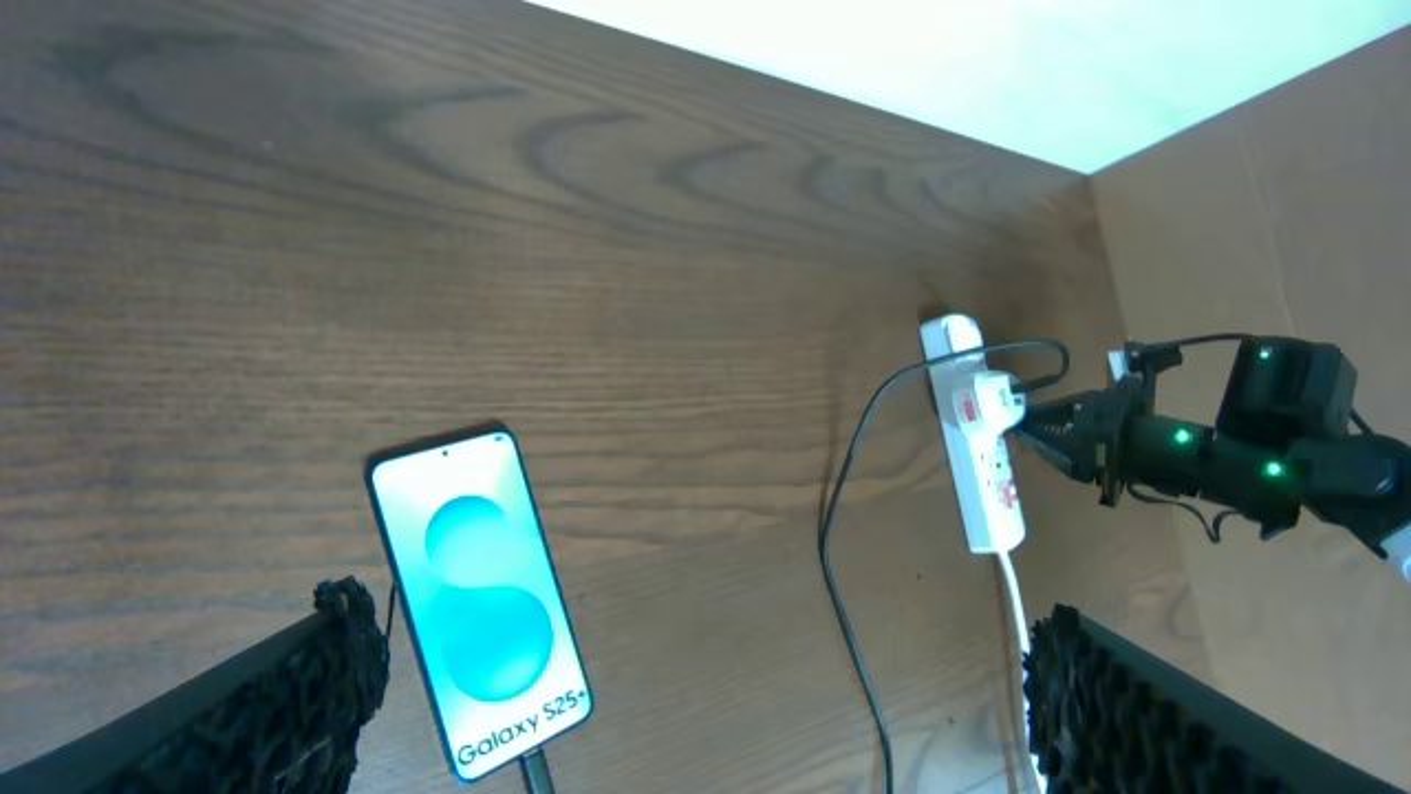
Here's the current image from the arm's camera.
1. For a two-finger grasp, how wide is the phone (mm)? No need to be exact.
72 millimetres.
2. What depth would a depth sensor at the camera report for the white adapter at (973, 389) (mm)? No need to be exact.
578 millimetres.
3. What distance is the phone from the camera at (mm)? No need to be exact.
352 millimetres.
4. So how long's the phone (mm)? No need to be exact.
158 millimetres.
